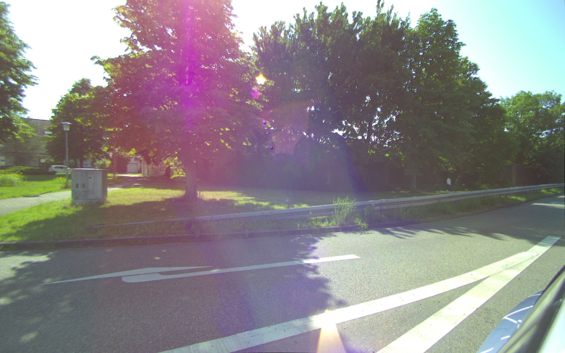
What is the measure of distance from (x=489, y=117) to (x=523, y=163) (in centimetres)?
1381

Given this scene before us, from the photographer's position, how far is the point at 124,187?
1918cm

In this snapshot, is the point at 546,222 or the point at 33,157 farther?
the point at 33,157

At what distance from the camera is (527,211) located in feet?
40.7

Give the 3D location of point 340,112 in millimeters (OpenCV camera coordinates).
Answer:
(4170, -3899, 19579)

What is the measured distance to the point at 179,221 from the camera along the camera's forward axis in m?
7.26

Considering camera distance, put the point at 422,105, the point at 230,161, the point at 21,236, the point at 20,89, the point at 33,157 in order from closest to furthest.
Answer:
the point at 21,236, the point at 20,89, the point at 422,105, the point at 230,161, the point at 33,157

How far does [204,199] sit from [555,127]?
3633 centimetres

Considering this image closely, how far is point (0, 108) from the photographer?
12.7 meters

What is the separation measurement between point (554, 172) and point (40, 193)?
4404cm

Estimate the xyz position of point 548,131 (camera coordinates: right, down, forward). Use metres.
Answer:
(28.07, -4.12, 30.38)

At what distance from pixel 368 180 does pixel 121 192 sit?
55.1 feet

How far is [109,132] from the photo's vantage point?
36.6 feet

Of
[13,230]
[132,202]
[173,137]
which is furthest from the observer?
[132,202]

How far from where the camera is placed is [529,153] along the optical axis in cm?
3231

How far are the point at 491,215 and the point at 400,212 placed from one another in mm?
4836

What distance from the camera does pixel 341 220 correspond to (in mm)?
8208

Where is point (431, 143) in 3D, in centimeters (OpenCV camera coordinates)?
(925, -172, 1767)

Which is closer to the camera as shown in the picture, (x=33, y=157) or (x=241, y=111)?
(x=241, y=111)

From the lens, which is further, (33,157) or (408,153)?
(33,157)

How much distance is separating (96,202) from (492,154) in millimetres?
26500

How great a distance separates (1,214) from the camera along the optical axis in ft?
27.9

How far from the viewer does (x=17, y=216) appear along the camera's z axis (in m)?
8.30
